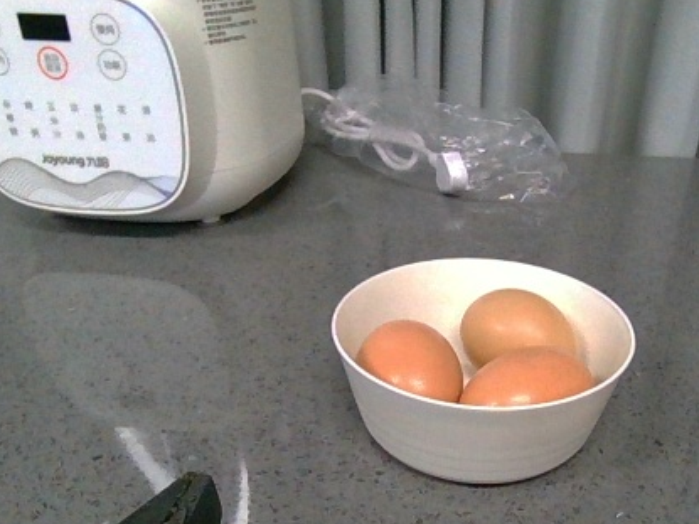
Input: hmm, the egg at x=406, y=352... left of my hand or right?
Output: left
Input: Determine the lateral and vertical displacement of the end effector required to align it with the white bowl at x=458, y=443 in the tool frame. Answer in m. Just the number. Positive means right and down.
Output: (0.004, 0.075)
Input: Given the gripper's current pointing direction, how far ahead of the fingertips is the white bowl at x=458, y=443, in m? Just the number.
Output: 0.106
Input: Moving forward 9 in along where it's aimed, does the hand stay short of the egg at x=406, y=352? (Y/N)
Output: N
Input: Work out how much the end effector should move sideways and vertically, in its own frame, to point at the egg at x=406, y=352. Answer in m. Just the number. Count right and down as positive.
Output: (-0.015, 0.062)
